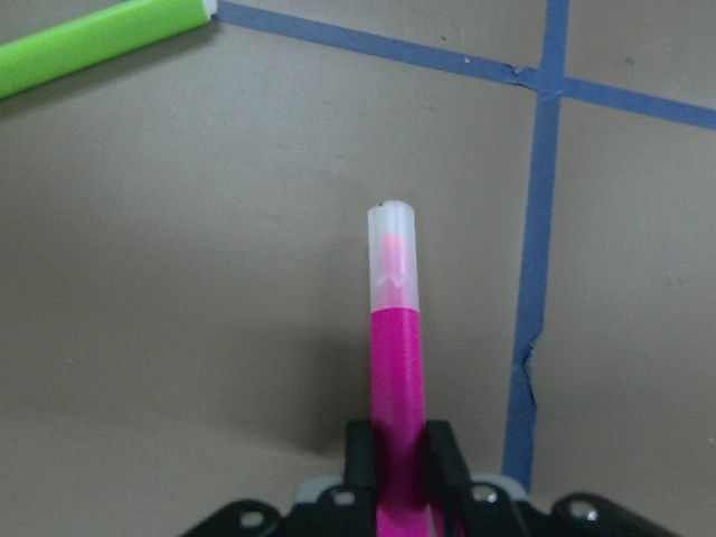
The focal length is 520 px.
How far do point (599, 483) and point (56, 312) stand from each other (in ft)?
0.609

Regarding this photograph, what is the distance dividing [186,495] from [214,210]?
0.306 feet

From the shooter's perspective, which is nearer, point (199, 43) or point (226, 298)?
point (226, 298)

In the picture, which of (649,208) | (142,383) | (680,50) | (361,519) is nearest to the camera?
(361,519)

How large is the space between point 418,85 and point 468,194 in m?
0.049

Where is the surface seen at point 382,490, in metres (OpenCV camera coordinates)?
(0.006, 0.061, 0.142)

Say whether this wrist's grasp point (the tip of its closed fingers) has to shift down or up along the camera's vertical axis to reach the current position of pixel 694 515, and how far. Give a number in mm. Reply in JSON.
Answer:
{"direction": "down", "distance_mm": 23}

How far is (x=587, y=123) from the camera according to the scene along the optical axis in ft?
0.683

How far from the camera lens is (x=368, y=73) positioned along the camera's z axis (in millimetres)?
206

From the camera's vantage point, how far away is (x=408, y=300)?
16.0 centimetres

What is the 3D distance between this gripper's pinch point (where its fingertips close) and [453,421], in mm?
23

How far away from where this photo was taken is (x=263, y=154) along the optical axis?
0.192 m

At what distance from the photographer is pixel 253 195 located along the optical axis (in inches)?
7.38

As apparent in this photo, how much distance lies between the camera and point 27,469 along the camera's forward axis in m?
0.156

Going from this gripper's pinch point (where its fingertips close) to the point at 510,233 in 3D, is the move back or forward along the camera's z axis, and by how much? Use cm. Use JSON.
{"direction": "forward", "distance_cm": 3.1}

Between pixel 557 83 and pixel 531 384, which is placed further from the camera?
pixel 557 83

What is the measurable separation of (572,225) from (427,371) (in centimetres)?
7.9

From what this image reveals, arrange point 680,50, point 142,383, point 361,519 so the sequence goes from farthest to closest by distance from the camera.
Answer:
point 680,50
point 142,383
point 361,519

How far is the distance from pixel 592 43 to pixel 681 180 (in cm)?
6.9

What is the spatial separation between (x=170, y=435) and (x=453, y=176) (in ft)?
0.436

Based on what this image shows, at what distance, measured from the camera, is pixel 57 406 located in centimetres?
16.2

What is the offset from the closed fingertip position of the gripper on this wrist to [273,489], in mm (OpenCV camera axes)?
(-38, 10, 0)

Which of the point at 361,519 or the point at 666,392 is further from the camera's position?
the point at 666,392

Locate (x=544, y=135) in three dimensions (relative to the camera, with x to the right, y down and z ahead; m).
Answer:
(0.072, -0.052, 0.205)

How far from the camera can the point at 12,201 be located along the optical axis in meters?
0.179

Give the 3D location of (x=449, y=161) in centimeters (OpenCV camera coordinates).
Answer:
(3.4, -4.1, 19.8)

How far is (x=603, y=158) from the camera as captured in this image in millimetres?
204
